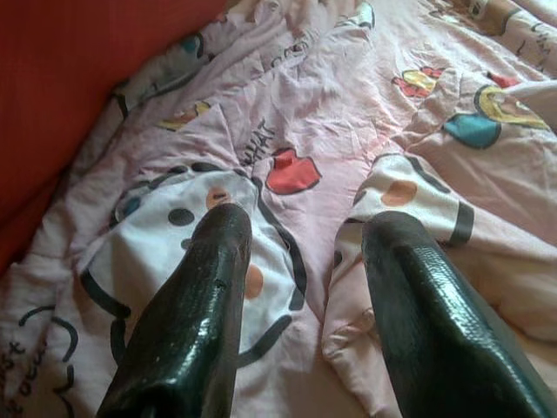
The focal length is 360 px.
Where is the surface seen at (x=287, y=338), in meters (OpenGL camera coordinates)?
(0.005, -0.091, -0.248)

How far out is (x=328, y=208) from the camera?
341 mm

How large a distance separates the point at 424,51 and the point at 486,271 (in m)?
0.482

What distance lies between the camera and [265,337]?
24.7 centimetres

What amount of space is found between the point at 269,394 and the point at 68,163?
33.1 centimetres

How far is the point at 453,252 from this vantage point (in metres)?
0.246

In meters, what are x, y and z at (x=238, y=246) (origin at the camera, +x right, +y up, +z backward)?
(-0.010, -0.009, -0.081)

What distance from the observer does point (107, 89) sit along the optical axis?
0.436 m

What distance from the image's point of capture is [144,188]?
1.068 feet

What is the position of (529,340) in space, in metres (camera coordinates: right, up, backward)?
(0.160, -0.085, -0.224)

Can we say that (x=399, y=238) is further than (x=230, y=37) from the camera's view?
No

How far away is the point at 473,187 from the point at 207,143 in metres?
0.256

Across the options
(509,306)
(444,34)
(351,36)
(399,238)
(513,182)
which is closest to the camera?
(399,238)

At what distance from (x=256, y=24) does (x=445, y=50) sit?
328mm

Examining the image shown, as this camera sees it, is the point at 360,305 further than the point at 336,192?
No

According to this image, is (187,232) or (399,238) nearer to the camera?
(399,238)

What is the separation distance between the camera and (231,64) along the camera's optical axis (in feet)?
1.696

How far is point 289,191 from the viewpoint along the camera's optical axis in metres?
0.352

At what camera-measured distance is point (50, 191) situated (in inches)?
14.33

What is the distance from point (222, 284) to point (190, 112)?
15.57 inches

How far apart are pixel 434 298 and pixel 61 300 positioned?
29.4 cm

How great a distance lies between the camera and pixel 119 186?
35.3 cm

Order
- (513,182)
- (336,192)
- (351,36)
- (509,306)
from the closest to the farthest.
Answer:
(509,306)
(513,182)
(336,192)
(351,36)
